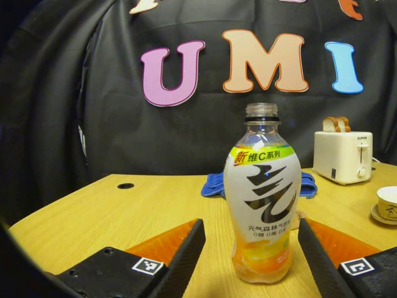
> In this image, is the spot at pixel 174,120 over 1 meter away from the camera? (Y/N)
N
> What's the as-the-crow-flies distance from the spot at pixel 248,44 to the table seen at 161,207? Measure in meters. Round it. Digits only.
0.82
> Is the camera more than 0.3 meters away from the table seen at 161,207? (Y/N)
Y
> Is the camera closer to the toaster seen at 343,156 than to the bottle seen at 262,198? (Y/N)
N
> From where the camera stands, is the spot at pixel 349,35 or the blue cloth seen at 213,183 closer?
blue cloth seen at 213,183
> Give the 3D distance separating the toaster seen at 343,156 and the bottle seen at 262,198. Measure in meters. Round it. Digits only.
0.47
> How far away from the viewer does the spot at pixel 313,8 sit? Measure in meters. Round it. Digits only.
0.62
